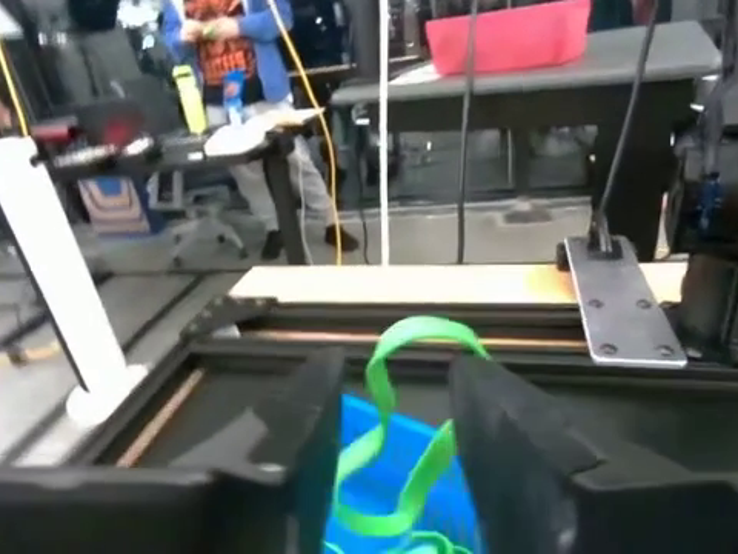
Question: Find the depth of pixel (46, 453). No need to be exact.
Answer: approx. 1.5 m

Question: Depth to pixel (442, 259), please. No need to be exact.
Answer: approx. 2.4 m

Question: Is pixel (208, 42) set back farther from the camera than pixel (56, 256)? Write 1 for yes and 0 for no.
Answer: 1

Question: What's the depth of pixel (448, 130) in this frame? No need to be exact.
Answer: approx. 0.6 m

